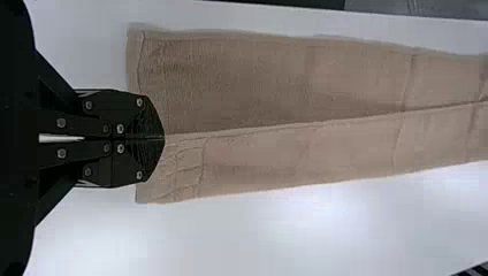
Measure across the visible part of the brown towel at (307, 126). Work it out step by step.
Real size ≈ 21.4 cm
Edges: (307, 38), (307, 183)
Size in pixels = 183 - 38 = 145 px
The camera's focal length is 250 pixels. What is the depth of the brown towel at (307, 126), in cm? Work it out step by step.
Distance from the camera = focal length * real size / size in pixels = 250 * 21.4 / 145 = 36.9 cm
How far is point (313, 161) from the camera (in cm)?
38.9
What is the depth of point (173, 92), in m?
0.289
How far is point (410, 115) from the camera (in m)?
0.423
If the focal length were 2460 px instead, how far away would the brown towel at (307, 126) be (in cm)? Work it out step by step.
Distance from the camera = focal length * real size / size in pixels = 2460 * 21.4 / 145 = 363.1 cm
